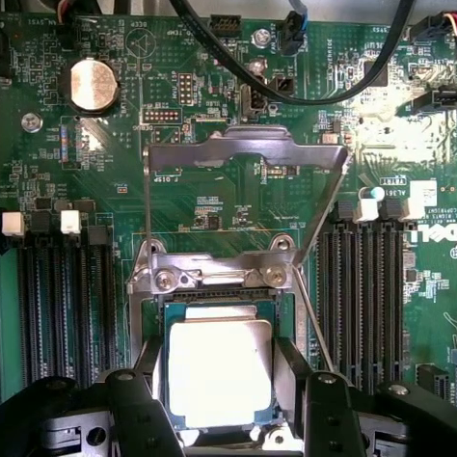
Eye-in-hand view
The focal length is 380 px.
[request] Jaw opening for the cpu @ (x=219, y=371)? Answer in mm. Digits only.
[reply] 39
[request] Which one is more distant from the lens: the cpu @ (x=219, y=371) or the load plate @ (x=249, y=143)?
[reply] cpu
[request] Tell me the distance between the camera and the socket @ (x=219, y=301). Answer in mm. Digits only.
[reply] 151
